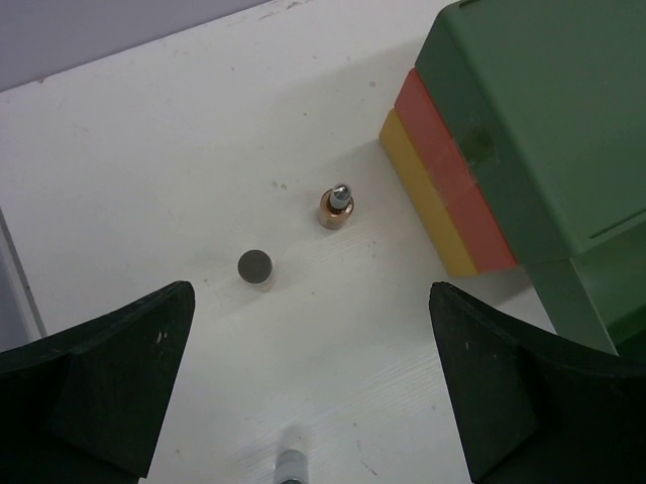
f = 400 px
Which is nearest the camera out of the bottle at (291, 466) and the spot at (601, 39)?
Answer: the spot at (601, 39)
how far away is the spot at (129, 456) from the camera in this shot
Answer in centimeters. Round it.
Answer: 10 cm
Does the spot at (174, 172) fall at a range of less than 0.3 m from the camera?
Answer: nope
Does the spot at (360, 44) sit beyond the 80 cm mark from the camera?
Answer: nope
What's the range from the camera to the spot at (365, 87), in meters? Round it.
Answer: 0.51 m
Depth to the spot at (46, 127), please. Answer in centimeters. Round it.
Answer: 47 cm
